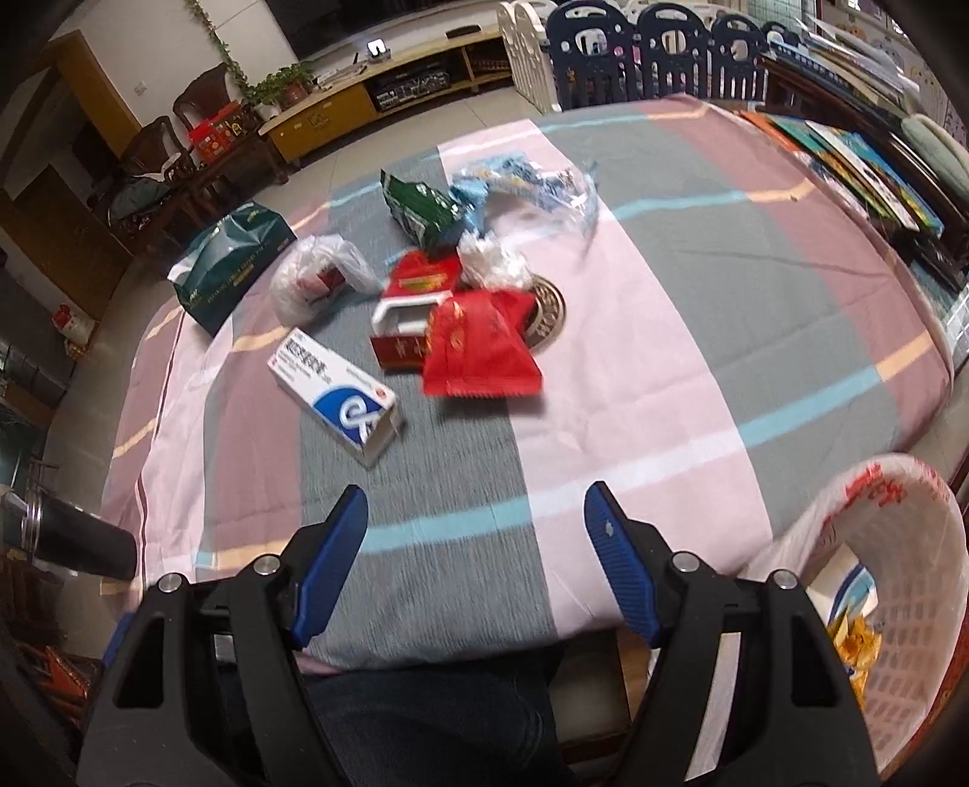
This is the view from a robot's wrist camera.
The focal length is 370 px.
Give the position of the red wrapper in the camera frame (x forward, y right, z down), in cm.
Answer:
(21.5, -0.1, -2.8)
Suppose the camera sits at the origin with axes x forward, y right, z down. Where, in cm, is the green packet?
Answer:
(26.0, -4.6, -14.2)
